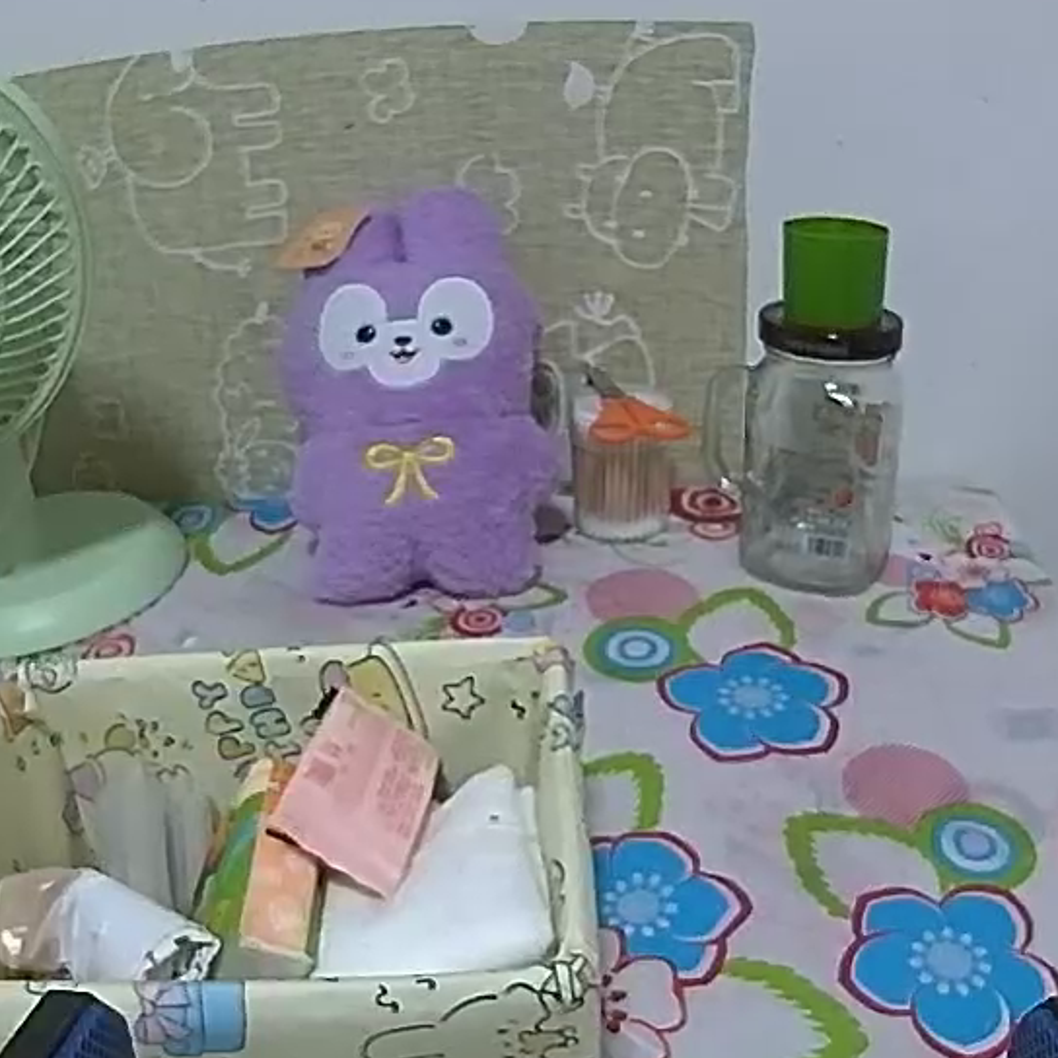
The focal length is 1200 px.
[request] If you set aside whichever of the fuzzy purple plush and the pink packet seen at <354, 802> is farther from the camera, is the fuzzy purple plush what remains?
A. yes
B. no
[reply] B
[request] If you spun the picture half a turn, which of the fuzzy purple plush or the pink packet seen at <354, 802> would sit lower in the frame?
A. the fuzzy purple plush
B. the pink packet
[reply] A
